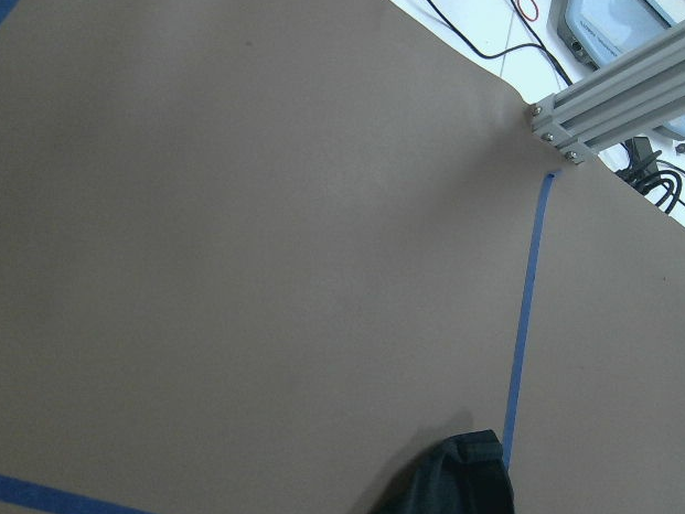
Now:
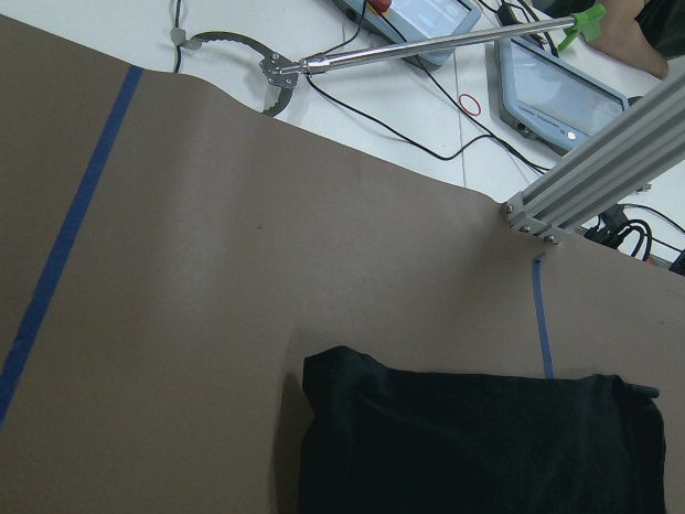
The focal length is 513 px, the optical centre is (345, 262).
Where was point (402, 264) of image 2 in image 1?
[401, 133]
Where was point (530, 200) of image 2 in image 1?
[561, 104]
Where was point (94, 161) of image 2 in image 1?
out of view
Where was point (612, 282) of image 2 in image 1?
[624, 223]
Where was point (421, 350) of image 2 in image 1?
[397, 227]
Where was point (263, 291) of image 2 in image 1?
[235, 113]
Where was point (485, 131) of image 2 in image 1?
[536, 40]
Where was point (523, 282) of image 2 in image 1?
[528, 193]
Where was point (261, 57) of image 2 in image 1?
out of view
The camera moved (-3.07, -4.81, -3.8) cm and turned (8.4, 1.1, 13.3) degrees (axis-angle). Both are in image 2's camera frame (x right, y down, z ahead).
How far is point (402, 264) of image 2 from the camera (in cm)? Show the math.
Same point in image 1: (401, 133)
Lens distortion: small
Without the rotation = (401, 133) rotated by (-8.4, -1.1, -13.3) degrees = (368, 202)
Disparity in y = 202 - 264 = -62 px
Pixels from centre = 202 - 262 = -60 px
Depth = (focal length · move down - pixels from centre · move ahead) / disparity = (513 · (-4.81) - (-60) · (-3.8)) / (-62) = (-2467.53 - 228) / (-62) = -2695.53 / (-62) = 43.5 cm
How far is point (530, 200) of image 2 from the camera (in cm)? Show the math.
Same point in image 1: (561, 104)
Lens distortion: small
Without the rotation = (561, 104) rotated by (-8.4, -1.1, -13.3) degrees = (510, 142)
Disparity in y = 142 - 200 = -58 px
Pixels from centre = 142 - 262 = -120 px
Depth = (focal length · move down - pixels from centre · move ahead) / disparity = (513 · (-4.81) - (-120) · (-3.8)) / (-58) = (-2467.53 - 456) / (-58) = -2923.53 / (-58) = 50.4 cm
